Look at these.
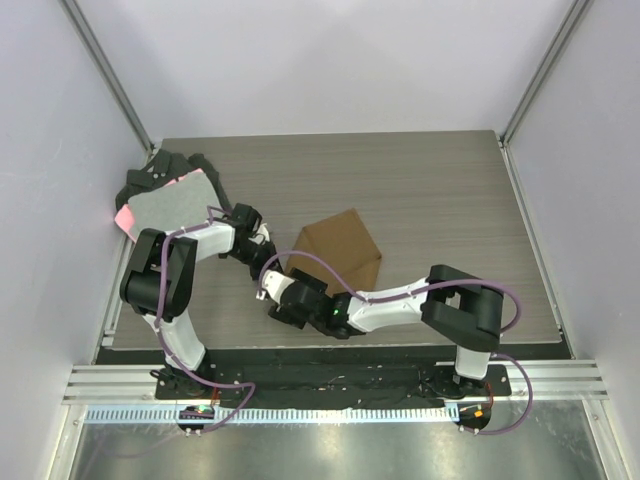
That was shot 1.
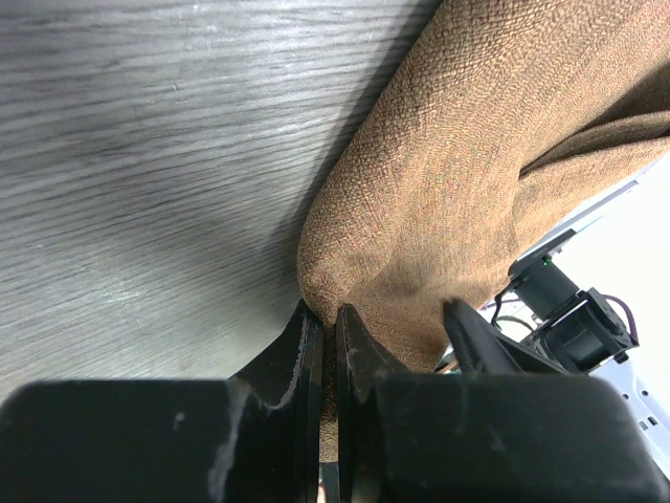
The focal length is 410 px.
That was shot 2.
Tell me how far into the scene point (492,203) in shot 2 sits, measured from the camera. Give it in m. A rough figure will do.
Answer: 0.18
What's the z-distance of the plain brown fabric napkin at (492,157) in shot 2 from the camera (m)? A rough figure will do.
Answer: 0.15
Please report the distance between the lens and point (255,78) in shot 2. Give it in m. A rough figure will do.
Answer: 0.07
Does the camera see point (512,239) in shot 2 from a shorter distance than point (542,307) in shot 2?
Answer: Yes.
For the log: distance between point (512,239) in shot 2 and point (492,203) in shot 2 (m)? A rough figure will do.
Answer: 0.06
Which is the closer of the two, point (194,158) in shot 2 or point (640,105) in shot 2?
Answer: point (194,158) in shot 2
